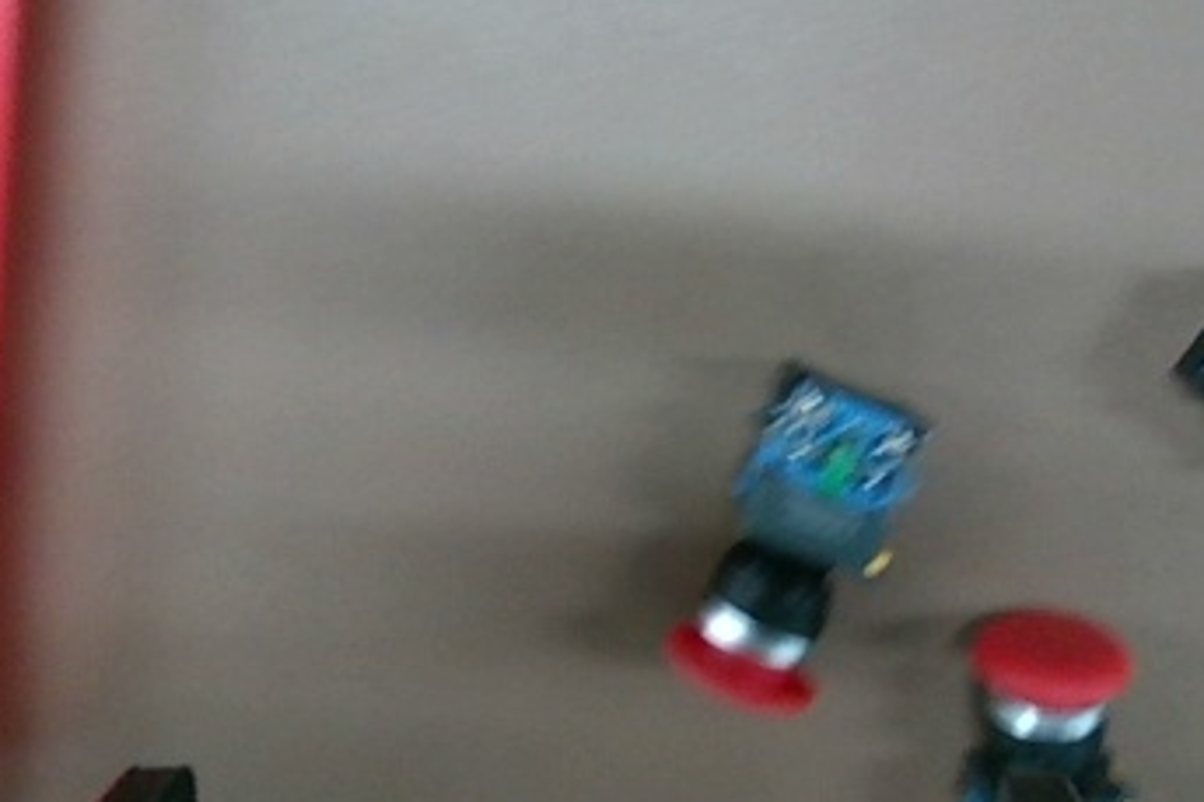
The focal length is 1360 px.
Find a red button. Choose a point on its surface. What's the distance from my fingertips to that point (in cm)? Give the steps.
Where the fingertips would meet: at (601, 801), depth ≈ 16.4 cm
Red button: at (1051, 660), depth ≈ 32.8 cm
Ahead = object depth - fingertip depth = 32.8 - 16.4 = 16.4 cm
Right of the fingertips ≈ 9.9 cm
Down from the fingertips ≈ 2.8 cm
Distance = sqrt(ahead^2 + right^2 + down^2) = sqrt(16.4^2 + 9.9^2 + 2.8^2) = 19.4 cm
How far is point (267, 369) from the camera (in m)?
0.330
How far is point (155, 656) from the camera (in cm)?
33.9
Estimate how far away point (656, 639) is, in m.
0.347
